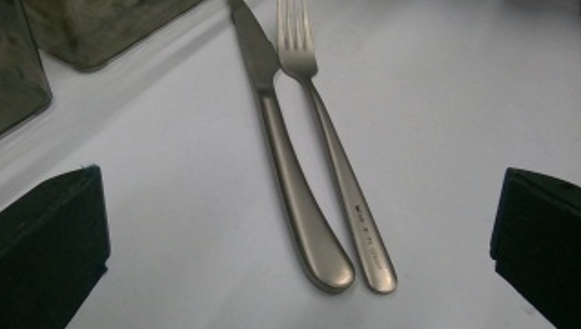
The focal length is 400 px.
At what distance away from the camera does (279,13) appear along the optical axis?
0.271 metres

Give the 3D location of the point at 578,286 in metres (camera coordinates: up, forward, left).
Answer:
(-0.021, 0.072, -0.050)

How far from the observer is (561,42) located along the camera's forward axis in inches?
12.78

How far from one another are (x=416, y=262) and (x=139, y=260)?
0.370 feet

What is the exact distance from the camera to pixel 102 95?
0.669 ft

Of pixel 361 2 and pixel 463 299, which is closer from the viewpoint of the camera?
pixel 463 299

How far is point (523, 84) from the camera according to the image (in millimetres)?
276

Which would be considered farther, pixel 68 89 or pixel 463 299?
pixel 68 89

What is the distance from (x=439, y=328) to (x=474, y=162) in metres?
0.099

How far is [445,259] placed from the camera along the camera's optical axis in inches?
6.87

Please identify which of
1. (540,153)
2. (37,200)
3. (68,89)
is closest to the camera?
(37,200)

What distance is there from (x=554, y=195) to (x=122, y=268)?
0.137 m

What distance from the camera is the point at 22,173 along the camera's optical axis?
16.5cm

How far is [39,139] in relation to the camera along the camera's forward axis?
17.8 cm

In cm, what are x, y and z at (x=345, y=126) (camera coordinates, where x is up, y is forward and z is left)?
(2.1, 21.9, -2.9)

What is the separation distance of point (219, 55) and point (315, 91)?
0.066 meters

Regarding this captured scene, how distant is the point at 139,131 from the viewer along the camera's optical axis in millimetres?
192

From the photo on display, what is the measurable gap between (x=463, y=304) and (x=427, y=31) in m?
0.213

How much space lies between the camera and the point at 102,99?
0.202 meters

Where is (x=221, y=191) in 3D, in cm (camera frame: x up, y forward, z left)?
(-1.2, 17.7, 3.1)

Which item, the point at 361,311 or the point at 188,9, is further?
the point at 188,9

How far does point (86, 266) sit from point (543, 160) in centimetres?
23.7

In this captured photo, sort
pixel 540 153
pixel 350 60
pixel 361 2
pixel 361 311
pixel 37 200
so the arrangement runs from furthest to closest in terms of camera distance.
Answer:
pixel 361 2 > pixel 350 60 > pixel 540 153 > pixel 361 311 > pixel 37 200
